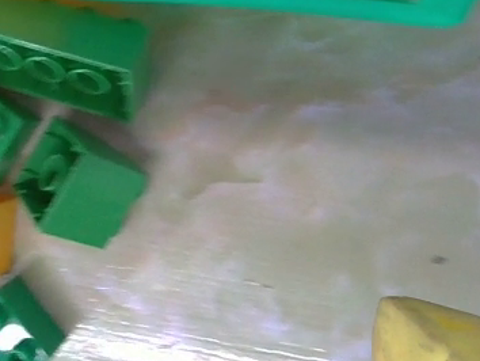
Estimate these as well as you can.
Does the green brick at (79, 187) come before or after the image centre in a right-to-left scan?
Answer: After.
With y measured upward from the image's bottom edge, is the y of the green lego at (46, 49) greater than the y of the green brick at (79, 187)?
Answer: Yes.
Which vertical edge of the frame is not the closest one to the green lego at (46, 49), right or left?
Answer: Right.
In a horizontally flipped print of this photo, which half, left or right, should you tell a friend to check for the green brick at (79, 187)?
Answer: Right.
